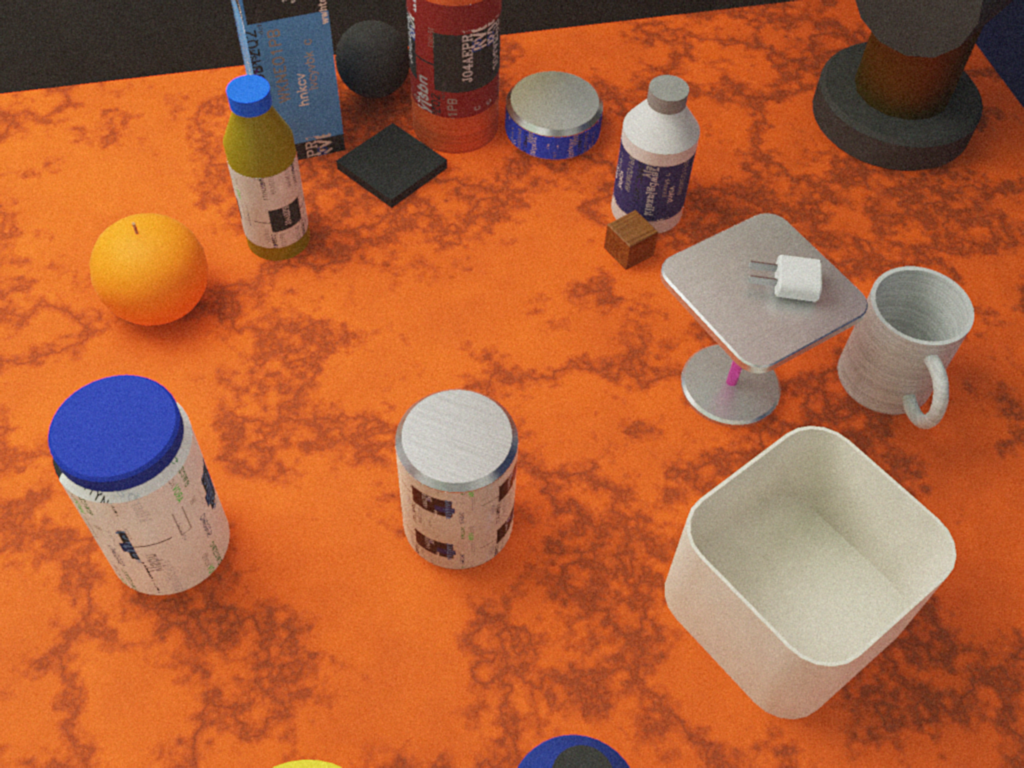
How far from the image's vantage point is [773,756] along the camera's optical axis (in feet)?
2.144

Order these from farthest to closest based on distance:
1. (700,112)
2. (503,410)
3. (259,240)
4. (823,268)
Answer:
(700,112)
(259,240)
(823,268)
(503,410)

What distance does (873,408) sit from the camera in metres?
0.803

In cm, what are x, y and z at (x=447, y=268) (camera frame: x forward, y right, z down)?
(87.2, -5.2, -9.3)

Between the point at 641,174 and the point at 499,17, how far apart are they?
17.1cm

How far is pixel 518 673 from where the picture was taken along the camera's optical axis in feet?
2.226

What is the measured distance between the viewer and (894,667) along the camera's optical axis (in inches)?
27.11

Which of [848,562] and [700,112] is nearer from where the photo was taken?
[848,562]

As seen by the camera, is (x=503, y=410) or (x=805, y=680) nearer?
(x=805, y=680)

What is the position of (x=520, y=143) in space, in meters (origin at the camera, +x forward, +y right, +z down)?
(0.942, 0.007, -0.209)

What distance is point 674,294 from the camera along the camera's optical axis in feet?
2.349

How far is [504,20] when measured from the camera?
1175 mm

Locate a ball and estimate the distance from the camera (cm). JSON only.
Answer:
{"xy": [372, 59], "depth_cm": 93.6}

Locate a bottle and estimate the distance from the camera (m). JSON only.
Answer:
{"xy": [657, 155], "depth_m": 0.831}

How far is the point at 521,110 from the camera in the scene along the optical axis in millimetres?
933

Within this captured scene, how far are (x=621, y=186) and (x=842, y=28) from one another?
0.361 m

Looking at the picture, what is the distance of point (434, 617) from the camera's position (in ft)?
2.291

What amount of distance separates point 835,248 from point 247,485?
1.669ft

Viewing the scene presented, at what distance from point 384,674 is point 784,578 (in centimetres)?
26.9
